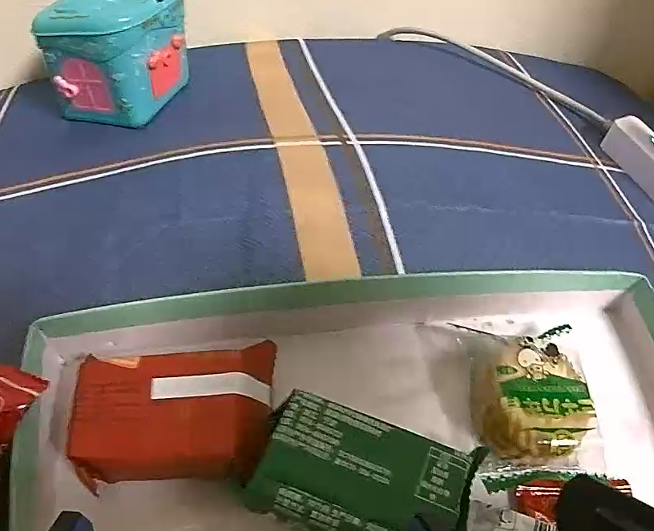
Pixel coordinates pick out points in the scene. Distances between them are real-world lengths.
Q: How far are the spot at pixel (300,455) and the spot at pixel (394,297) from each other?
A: Looks like 0.083 m.
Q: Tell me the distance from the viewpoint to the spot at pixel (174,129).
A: Approximately 0.296 m.
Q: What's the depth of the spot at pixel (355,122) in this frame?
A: 0.311 m.
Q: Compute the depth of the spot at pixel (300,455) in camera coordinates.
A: I'd say 0.149 m.
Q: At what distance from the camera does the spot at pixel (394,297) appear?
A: Approximately 0.206 m.
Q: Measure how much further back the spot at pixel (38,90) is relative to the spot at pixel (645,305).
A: It's 0.114 m deeper.
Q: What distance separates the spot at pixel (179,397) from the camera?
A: It's 0.159 m away.
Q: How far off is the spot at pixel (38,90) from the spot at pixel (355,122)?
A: About 0.252 m apart.
